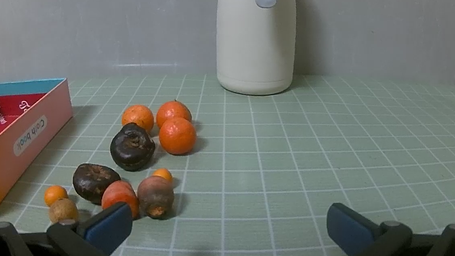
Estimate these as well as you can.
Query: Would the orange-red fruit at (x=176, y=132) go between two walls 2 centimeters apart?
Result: No.
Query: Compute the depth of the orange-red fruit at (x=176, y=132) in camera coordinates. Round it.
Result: 30 centimeters.
